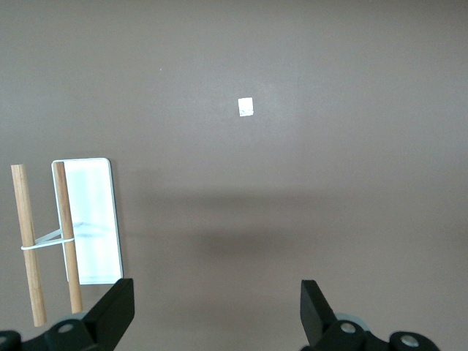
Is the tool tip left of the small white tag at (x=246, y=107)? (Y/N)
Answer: Y
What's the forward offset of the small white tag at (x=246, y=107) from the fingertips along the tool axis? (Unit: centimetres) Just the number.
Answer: 35.0
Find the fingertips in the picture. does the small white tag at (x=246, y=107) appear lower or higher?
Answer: higher
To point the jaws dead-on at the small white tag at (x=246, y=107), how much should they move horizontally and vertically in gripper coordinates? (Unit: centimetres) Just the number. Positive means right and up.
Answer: 2.8, 15.7
